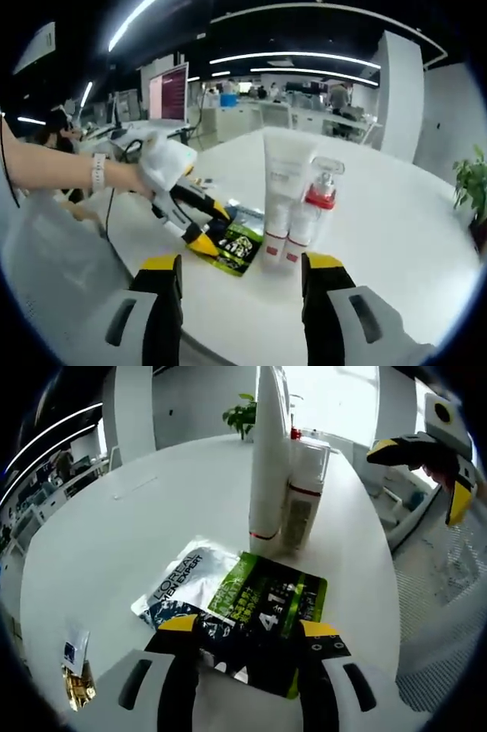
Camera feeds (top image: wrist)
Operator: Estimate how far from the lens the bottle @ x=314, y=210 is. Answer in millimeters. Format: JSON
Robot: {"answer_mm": 164}
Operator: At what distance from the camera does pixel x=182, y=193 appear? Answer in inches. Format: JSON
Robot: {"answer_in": 10.6}
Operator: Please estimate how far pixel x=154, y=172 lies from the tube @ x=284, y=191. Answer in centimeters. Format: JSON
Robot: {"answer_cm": 16.6}
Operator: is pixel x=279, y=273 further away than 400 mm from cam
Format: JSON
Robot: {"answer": false}
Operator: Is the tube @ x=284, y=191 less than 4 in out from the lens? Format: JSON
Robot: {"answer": false}
